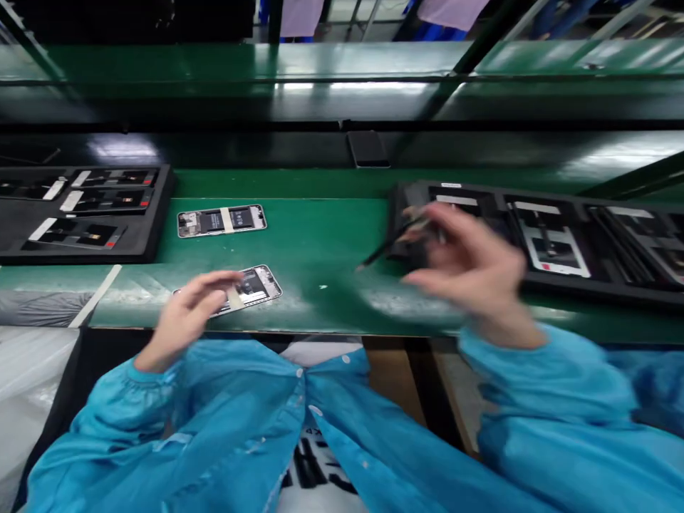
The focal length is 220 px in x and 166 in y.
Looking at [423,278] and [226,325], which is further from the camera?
[226,325]

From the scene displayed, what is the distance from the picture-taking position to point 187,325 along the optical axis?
0.651 ft

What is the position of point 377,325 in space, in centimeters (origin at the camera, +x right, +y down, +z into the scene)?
(4.8, 14.5, 40.6)

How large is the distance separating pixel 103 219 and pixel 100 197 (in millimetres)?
60

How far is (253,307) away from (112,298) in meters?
0.243

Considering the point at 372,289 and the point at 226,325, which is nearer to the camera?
the point at 226,325

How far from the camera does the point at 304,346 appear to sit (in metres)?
0.514

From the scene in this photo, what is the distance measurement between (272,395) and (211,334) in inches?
11.16

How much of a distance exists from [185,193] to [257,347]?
481mm

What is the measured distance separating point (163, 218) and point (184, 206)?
55 millimetres

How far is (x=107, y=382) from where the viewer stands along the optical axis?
18.9 cm

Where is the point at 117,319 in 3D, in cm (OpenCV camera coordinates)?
(-34.6, 14.1, 25.9)

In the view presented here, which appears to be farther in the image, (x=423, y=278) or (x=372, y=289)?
(x=372, y=289)

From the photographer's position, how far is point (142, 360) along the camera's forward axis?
0.191 meters

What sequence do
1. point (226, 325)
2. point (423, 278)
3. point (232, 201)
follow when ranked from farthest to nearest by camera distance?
point (232, 201) > point (226, 325) > point (423, 278)

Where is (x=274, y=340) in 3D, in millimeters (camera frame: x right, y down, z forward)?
(-171, 299, 578)

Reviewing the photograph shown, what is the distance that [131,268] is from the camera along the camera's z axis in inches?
11.55

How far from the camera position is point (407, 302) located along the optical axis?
1.419 feet

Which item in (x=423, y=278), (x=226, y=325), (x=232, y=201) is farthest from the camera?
(x=232, y=201)

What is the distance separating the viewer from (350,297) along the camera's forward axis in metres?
0.402

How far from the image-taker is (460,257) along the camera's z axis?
0.263 meters

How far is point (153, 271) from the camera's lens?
307mm

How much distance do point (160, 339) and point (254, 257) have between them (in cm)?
21.9
